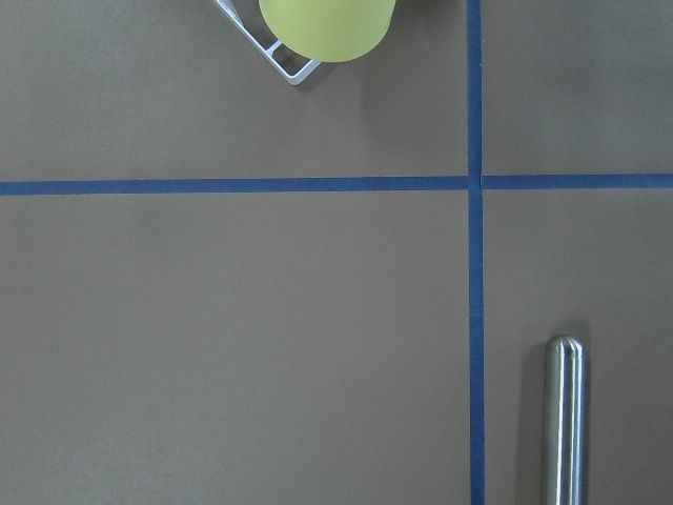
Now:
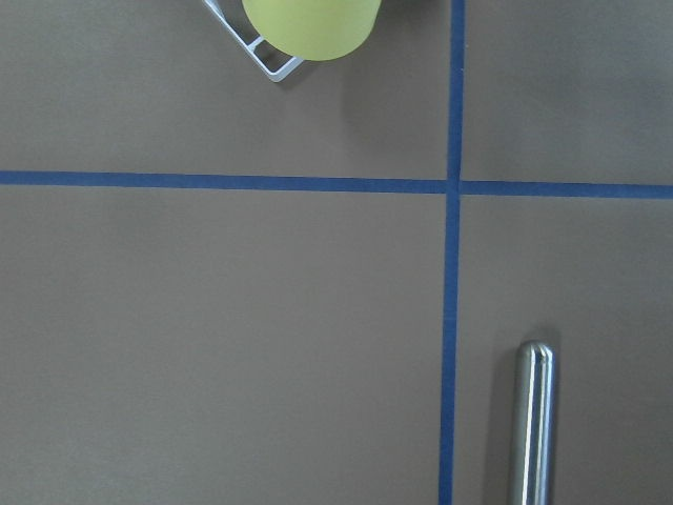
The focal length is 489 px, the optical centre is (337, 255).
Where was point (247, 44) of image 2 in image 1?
[265, 49]
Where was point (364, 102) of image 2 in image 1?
[383, 101]
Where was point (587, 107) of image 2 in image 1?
[609, 97]
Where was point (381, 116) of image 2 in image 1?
[400, 114]
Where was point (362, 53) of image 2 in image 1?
[379, 52]
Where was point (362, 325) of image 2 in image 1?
[387, 323]
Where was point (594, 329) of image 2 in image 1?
[624, 321]
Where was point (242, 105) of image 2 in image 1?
[262, 109]
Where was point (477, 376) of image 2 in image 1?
[506, 371]
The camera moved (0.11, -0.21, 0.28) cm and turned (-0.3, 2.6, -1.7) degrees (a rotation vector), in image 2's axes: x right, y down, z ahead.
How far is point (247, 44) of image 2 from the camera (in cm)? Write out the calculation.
In image 1: (265, 49)
Lens distortion: small
With the camera's turn undone = (265, 49) rotated by (0.3, -2.6, 1.7) degrees = (248, 42)
Disparity in y = 42 - 44 = -2 px, too small to triangulate
Estimated depth ≈ 34.6 cm
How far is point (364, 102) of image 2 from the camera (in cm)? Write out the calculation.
In image 1: (383, 101)
Lens distortion: small
With the camera's turn undone = (383, 101) rotated by (0.3, -2.6, 1.7) degrees = (365, 100)
Disparity in y = 100 - 102 = -2 px, too small to triangulate
Estimated depth ≈ 34.7 cm
